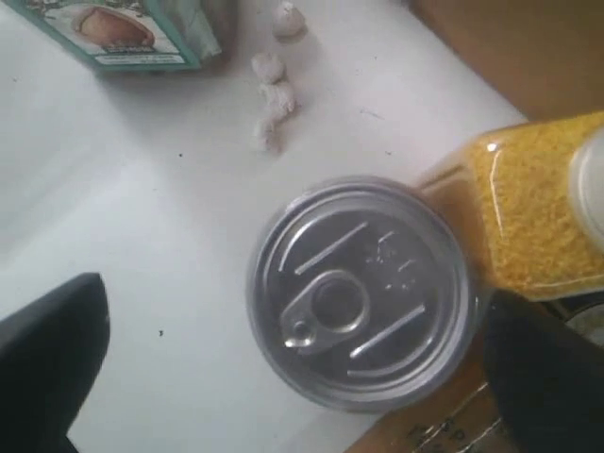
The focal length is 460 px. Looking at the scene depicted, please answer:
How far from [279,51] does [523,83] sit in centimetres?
14.5

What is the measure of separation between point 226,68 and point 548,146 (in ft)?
0.683

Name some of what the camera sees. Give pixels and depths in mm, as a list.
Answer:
- white desk (189, 216): 282 mm
- yellow white-capped bottle (529, 209): 137 mm
- dark pull-tab can (363, 293): 157 mm

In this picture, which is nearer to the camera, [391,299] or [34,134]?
[391,299]

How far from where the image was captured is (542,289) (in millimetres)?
137

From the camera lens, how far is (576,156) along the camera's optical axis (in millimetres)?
132

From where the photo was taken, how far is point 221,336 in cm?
27.2

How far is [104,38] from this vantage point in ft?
0.793

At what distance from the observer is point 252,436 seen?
264 millimetres

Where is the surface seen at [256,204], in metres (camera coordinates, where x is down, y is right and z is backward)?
(-0.001, -0.027, -0.281)

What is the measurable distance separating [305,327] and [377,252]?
3.5 centimetres

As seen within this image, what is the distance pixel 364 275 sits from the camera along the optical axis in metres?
0.158

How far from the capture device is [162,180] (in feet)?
0.939

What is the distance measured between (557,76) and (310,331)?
0.656 feet

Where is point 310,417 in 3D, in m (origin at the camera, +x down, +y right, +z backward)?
(0.119, 0.006, -0.263)

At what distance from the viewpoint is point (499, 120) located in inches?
11.01

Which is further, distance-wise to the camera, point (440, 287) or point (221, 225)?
point (221, 225)
